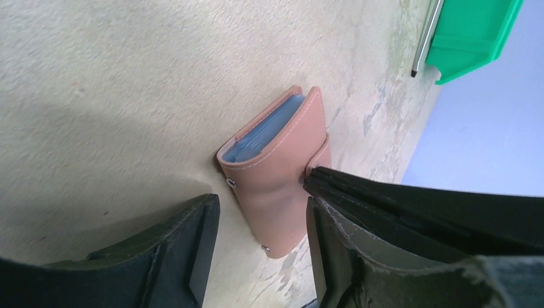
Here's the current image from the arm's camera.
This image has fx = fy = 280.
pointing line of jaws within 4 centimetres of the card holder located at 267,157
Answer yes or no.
yes
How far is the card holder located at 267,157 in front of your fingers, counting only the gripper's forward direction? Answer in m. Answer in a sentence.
Projected onto the approach axis, the distance from the fingertips to the card holder located at 267,157 comes to 0.011 metres.
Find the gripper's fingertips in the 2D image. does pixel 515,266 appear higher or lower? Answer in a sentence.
In the 2D image, pixel 515,266 appears lower than the gripper's fingertips.
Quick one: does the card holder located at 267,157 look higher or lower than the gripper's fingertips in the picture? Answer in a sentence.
In the picture, the card holder located at 267,157 appears higher than the gripper's fingertips.
